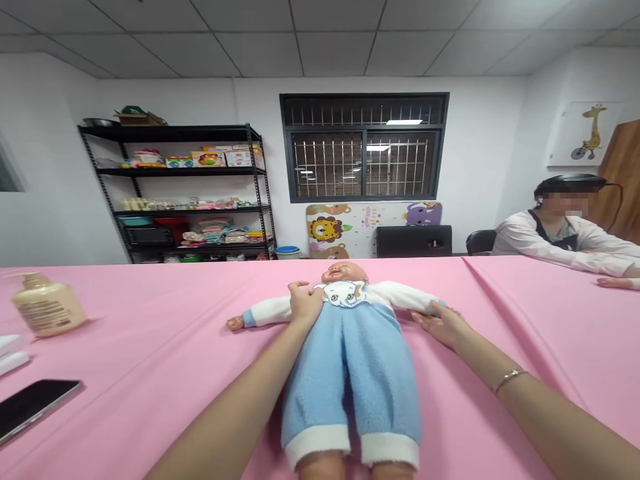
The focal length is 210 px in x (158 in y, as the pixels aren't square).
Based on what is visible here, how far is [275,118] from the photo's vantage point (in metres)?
2.116

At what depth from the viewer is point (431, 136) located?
2241mm

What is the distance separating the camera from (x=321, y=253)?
2.459 meters

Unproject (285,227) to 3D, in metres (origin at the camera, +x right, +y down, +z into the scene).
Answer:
(-0.394, -0.192, 2.488)

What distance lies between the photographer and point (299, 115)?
219.1 centimetres

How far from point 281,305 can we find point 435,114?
2.932m

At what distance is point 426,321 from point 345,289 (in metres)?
0.180

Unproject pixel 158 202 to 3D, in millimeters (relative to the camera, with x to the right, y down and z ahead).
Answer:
(-1752, -548, 2448)

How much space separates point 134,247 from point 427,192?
11.740ft

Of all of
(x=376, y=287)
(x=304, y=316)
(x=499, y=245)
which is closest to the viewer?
(x=304, y=316)

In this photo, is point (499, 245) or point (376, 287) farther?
point (499, 245)

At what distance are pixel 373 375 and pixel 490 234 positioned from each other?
1389 millimetres

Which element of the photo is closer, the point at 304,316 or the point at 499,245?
the point at 304,316

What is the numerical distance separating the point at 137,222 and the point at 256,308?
283.8cm

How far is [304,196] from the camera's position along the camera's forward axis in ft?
8.182

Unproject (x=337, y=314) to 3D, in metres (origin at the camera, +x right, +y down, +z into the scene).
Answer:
(0.031, 0.173, 0.371)

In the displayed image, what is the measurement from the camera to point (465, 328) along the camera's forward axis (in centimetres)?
33.1

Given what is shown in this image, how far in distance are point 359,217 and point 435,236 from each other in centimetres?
92.1

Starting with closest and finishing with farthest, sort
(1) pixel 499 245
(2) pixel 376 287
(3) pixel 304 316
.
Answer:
1. (3) pixel 304 316
2. (2) pixel 376 287
3. (1) pixel 499 245

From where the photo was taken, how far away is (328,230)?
7.723 ft

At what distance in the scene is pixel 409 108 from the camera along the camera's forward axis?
84.83 inches

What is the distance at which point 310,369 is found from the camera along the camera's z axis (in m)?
0.271
